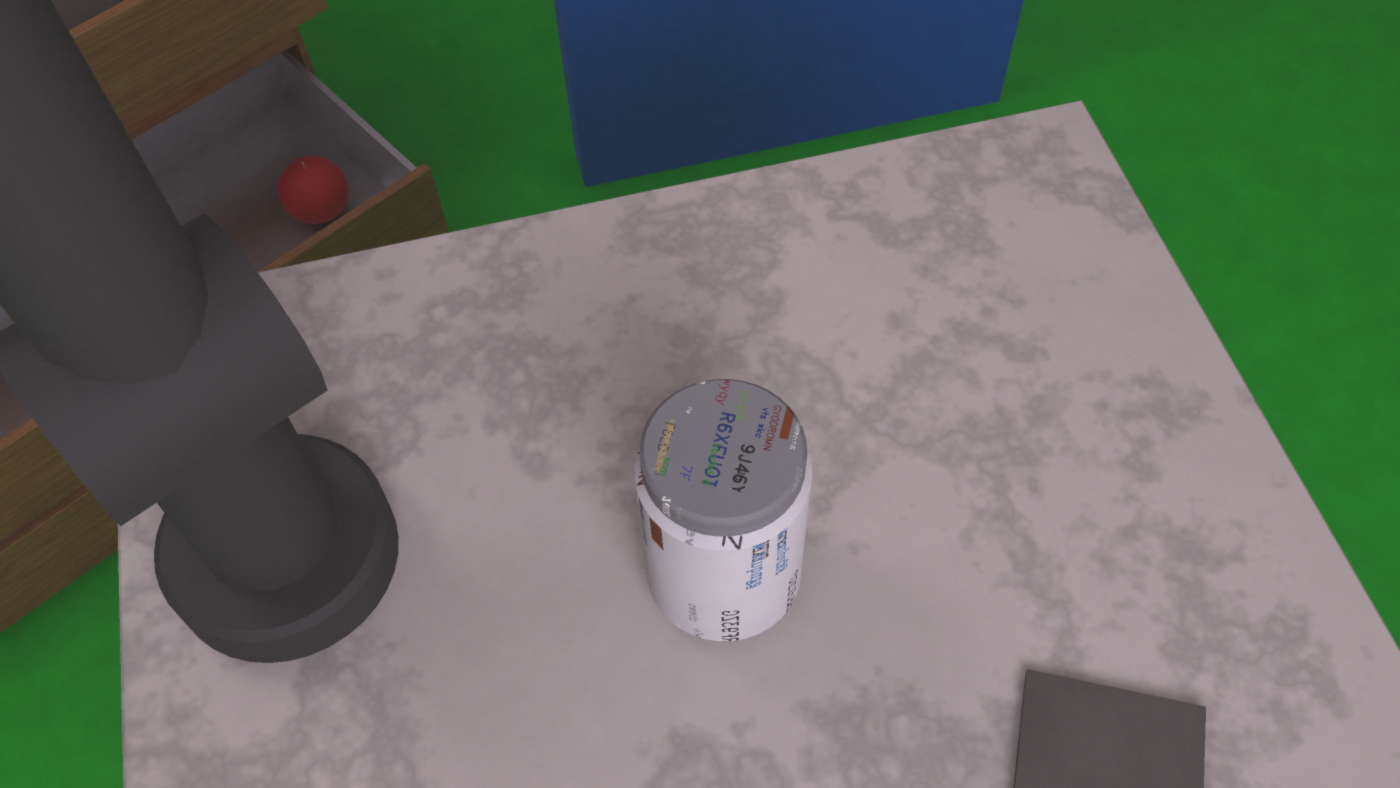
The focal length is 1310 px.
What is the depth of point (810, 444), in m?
0.69
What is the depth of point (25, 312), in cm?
43.9
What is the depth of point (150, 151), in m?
1.55
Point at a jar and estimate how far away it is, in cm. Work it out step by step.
Position in the image: (723, 507)
Opposite edges: (639, 510), (807, 510)
Size in the image = 807 − 639 = 168 px
Physical size ≈ 7.1 cm
Distance = focal length × physical size ÷ size in the image = 1310 × 7.1 ÷ 168 = 55.4 cm
